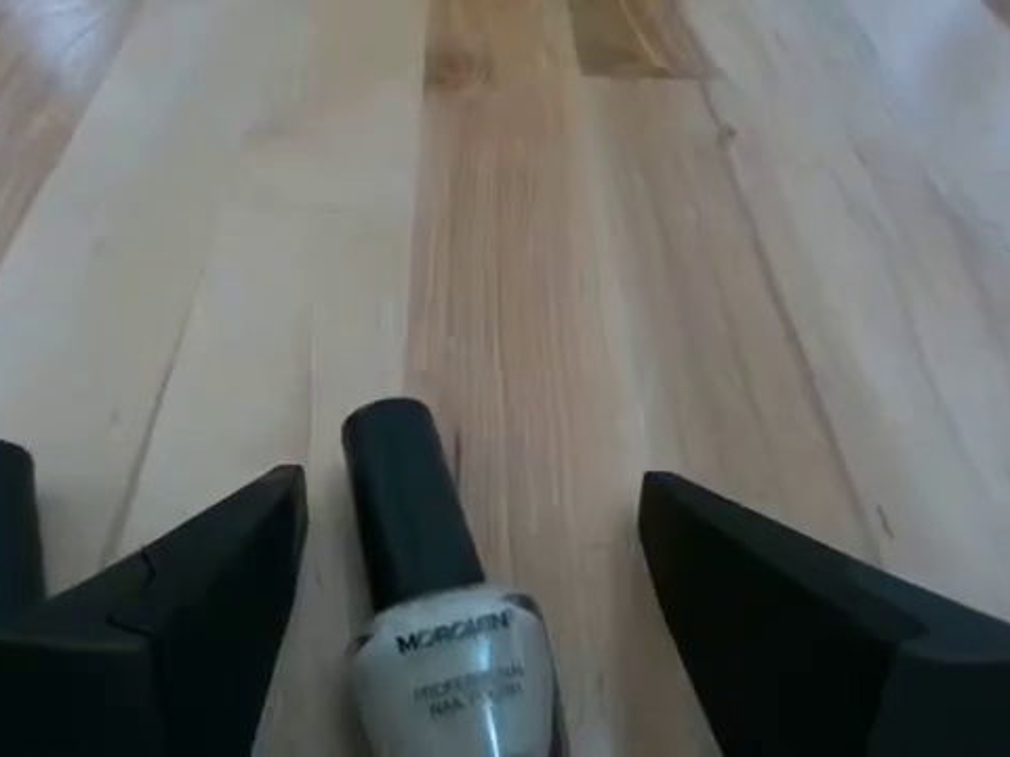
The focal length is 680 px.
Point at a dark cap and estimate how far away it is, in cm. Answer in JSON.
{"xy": [419, 554], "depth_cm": 9.4}
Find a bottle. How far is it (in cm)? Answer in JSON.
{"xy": [453, 655], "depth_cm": 8.4}
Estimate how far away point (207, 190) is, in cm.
16.3
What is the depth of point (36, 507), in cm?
11.4
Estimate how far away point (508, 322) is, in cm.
13.8
